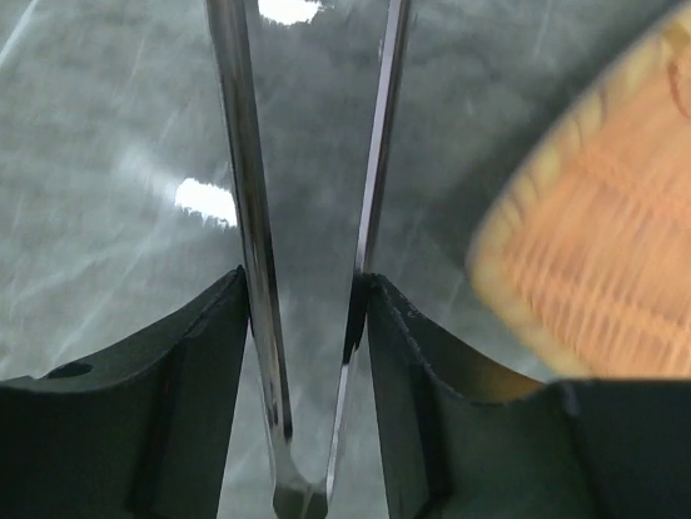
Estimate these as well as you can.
Relative to the end effector, the woven plate @ (600, 253) falls on the right.
Measured sideways from the fingers, the position of the marble @ (69, 240) is 88mm left.
For the fingertips to be even with the marble @ (69, 240), the arm must advance 26mm.
